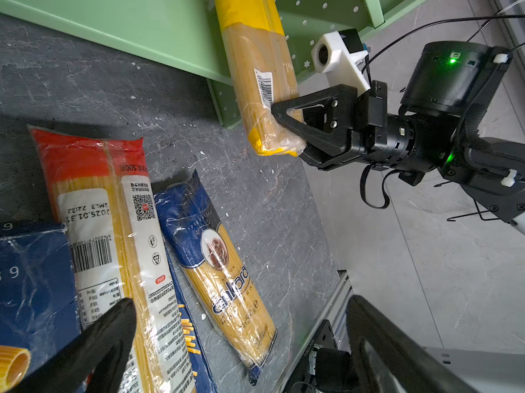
how far do the fingers have to go forward to get to the wide Barilla box at column 3, row 314
[cm] A rough figure will do.
Answer:
2
Camera distance of the yellow spaghetti pack at column 193, row 230? [cm] A rough figure will do.
Answer:
28
what correction lines the end effector up with the wide Barilla box at column 3, row 314? horizontal and vertical
[cm] A rough figure will do. Count right and up as positive.
Answer:
(-14, -3)
